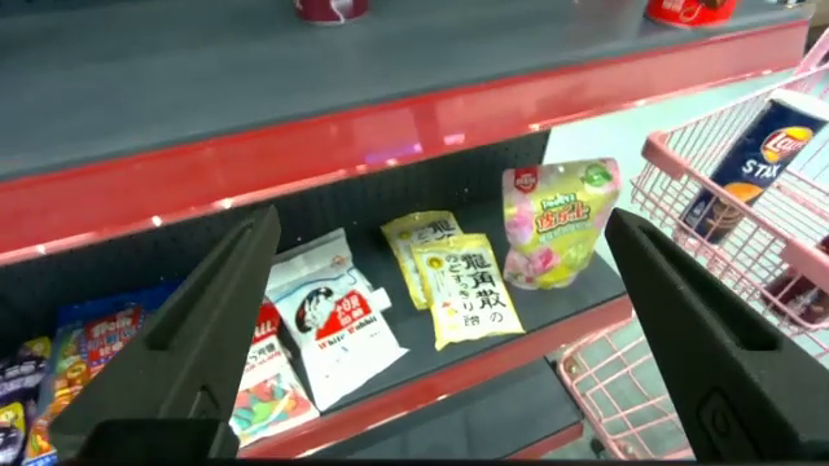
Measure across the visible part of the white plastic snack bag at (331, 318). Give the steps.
Physical size ~ 14.2 cm
Edges: (293, 336), (385, 294)
Size in the image = sqrt((385 - 293)**2 + (336 - 294)**2) = 101 px
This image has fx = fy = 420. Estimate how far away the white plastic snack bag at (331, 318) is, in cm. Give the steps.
Depth = focal length * physical size / size in the image = 420 * 14.2 / 101 = 59.0 cm
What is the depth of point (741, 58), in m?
0.344
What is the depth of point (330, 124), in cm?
25.1
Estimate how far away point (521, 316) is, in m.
0.637
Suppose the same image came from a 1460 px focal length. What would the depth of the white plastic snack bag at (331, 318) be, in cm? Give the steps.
Depth = focal length * physical size / size in the image = 1460 * 14.2 / 101 = 205.3 cm
